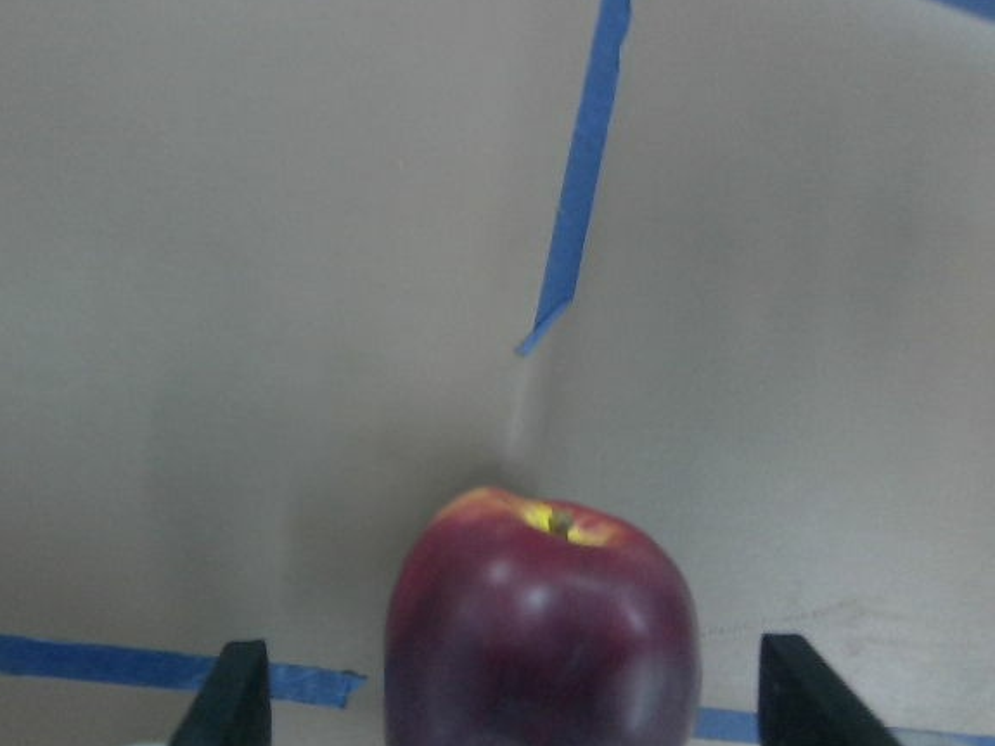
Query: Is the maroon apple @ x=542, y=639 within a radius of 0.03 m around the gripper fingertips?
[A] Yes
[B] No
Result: A
